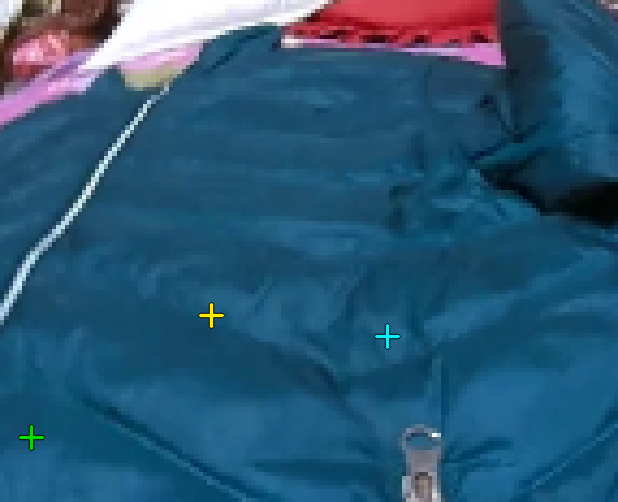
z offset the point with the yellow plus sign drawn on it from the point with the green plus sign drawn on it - 3.3 cm
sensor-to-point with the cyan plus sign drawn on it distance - 15.5 cm
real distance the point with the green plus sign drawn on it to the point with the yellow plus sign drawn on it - 7.2 cm
